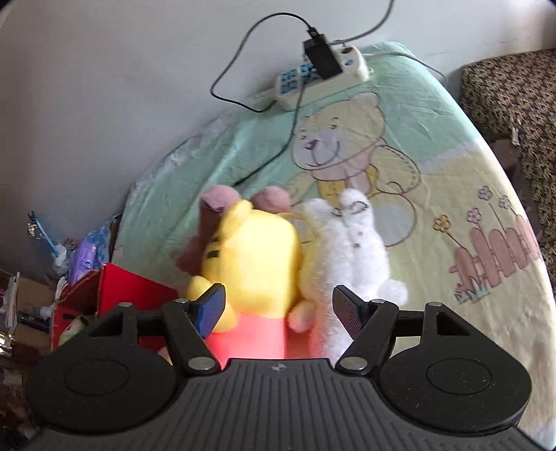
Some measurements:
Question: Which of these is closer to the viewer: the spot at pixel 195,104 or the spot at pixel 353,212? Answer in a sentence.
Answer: The nearer one is the spot at pixel 353,212.

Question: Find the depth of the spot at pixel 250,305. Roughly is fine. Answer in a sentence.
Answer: The spot at pixel 250,305 sits about 8 inches away.

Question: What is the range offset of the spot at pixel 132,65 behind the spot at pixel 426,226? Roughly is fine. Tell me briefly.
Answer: Approximately 6 inches.

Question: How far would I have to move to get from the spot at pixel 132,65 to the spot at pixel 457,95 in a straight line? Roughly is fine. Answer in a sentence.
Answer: It's about 29 inches.

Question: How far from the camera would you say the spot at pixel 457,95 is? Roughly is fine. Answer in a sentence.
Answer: I'd estimate 18 inches.

